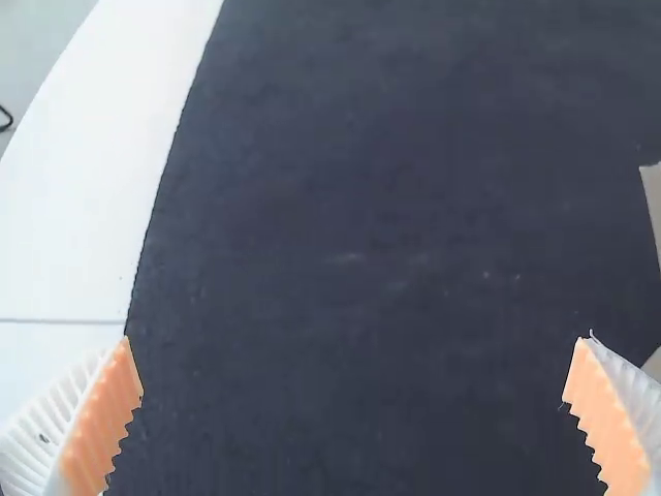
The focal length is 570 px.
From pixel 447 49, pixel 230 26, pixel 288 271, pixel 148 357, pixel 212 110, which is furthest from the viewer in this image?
pixel 230 26

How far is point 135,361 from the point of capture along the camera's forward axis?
1.322 feet

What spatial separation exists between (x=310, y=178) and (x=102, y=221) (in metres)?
0.203

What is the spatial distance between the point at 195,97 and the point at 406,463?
45.0 centimetres

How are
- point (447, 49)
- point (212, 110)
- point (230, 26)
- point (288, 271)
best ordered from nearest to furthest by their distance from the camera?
1. point (288, 271)
2. point (212, 110)
3. point (447, 49)
4. point (230, 26)

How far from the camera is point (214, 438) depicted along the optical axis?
14.51 inches

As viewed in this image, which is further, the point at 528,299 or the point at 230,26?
the point at 230,26

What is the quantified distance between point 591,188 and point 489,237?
12.8 cm

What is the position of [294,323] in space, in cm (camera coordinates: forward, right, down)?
(42.2, -4.6, 4.9)

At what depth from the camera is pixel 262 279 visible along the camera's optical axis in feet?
1.465

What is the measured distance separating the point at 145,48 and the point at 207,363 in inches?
19.16

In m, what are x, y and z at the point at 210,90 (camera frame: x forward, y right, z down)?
(0.602, -0.165, -0.190)

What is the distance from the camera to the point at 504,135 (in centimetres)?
54.4

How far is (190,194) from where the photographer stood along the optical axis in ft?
1.654

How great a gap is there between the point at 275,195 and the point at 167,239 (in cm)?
10.3

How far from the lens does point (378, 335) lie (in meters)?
0.415

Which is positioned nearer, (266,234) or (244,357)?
(244,357)

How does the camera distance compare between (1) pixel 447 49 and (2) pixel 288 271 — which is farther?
(1) pixel 447 49

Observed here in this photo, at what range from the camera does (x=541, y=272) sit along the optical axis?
0.444 m

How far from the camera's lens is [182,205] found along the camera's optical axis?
49.7 centimetres

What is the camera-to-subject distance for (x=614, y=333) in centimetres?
40.7

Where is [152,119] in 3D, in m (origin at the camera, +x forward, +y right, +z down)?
(0.579, -0.225, -0.154)

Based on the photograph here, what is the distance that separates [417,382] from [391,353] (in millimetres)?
29
